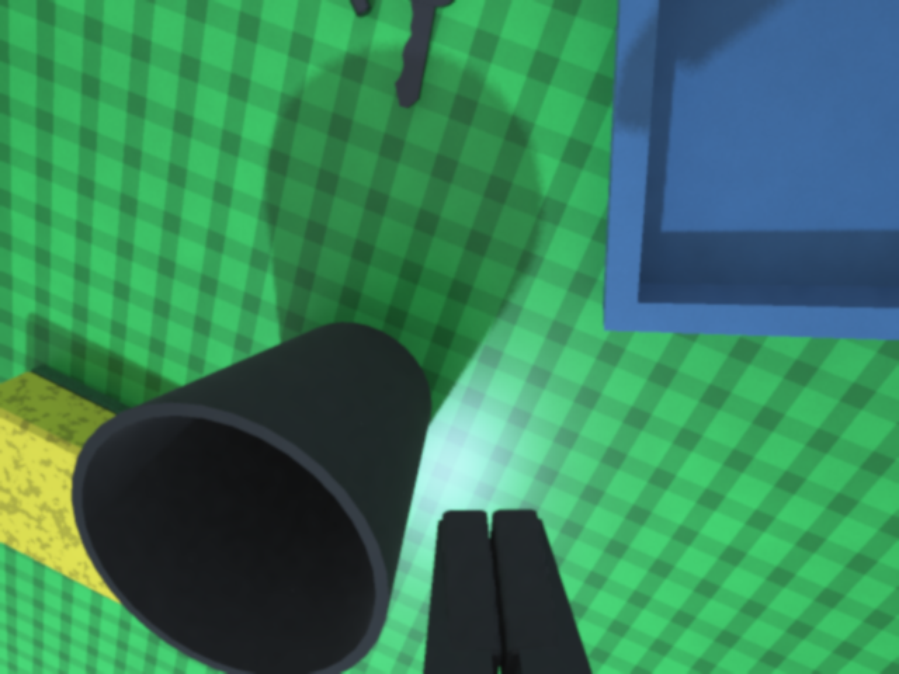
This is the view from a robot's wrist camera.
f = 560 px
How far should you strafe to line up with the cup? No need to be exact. 0.07 meters to the left
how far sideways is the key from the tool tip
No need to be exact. 0.01 meters to the left
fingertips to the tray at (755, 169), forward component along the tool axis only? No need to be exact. ~0.08 meters
